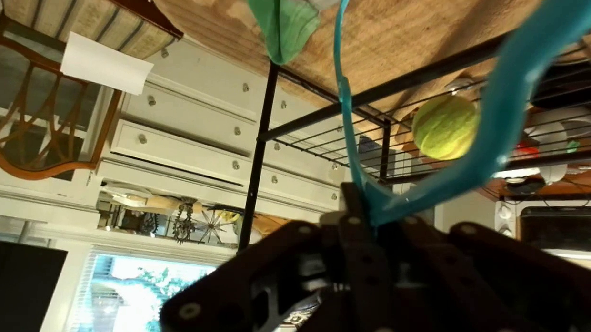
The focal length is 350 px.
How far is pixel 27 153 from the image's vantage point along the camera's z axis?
132.1cm

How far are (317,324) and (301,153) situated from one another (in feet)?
6.493

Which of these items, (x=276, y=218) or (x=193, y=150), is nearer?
(x=193, y=150)

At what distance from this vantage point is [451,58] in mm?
292

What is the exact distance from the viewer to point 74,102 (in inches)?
55.44

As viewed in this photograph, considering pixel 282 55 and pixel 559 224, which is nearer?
pixel 282 55

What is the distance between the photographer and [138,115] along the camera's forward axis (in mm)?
1583

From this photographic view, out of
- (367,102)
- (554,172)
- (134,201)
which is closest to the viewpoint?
(367,102)

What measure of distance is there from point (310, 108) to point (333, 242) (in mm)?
2068

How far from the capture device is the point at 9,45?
4.083ft

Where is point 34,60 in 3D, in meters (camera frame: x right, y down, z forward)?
(-0.954, -0.385, 1.283)

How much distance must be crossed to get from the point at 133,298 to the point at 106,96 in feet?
3.759

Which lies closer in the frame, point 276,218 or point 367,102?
point 367,102

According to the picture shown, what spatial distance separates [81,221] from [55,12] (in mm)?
801

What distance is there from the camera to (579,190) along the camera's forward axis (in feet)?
3.567

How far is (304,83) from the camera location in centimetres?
60.1

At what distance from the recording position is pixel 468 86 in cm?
55.1

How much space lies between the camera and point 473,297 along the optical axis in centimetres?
8.1

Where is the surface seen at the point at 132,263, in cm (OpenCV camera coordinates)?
(-92.0, 55.1, 197.6)

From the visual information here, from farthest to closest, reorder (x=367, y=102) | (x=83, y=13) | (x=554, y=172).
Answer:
1. (x=83, y=13)
2. (x=554, y=172)
3. (x=367, y=102)

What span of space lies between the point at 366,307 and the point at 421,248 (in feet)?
0.114

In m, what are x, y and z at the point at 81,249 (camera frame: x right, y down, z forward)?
(-1.072, 0.422, 1.757)

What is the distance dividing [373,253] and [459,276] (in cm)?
2.3
